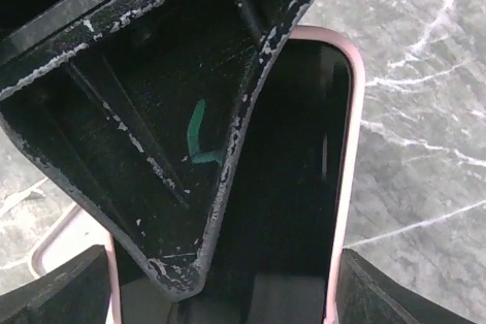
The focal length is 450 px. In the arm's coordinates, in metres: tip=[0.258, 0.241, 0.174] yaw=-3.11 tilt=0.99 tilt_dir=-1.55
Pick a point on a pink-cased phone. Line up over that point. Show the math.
Pink-cased phone: pixel (60, 239)
Going straight down, the gripper lands at: (223, 258)
Offset right in the picture ≈ -0.117 m
Offset up in the picture ≈ 0.012 m
Picture right, in the arm's axes = (cos(yaw), sin(yaw)) = (cos(-3.11), sin(-3.11)) = (-1.000, -0.032)
Picture up, in the arm's axes = (-sin(yaw), cos(yaw)) = (0.032, -1.000)
Move = offset right × picture right + offset up × picture up = -0.117 × (-1.000, -0.032) + 0.012 × (0.032, -1.000) = (0.117, -0.008) m
Goal = tip + move = (0.258, 0.241) + (0.117, -0.008) = (0.375, 0.233) m
Distance to move = √(0.117² + (-0.008)²) = 0.117 m
Lined up to begin with (within 0.02 m)? 0.117 ≥ 0.02, so no
